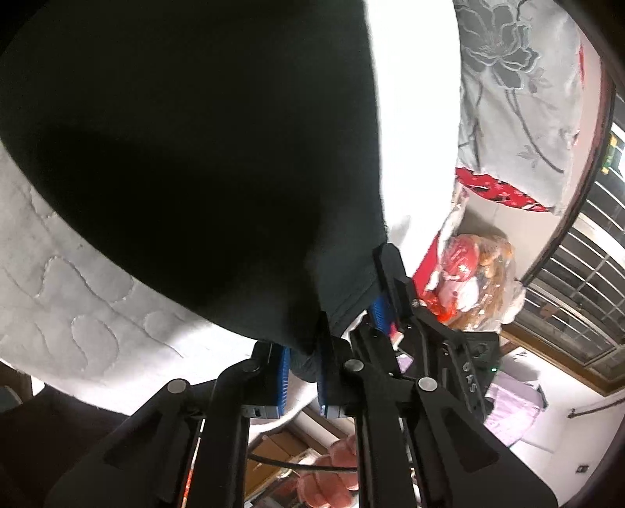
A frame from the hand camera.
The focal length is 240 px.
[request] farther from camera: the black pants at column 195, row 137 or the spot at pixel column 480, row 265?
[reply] spot at pixel column 480, row 265
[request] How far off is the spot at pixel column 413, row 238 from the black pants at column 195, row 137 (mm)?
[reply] 293
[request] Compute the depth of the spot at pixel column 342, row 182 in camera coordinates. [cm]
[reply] 11.3
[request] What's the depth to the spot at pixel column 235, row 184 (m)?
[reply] 0.078
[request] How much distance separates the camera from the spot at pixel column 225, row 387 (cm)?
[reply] 6.6
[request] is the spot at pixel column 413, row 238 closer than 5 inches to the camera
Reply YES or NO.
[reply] NO
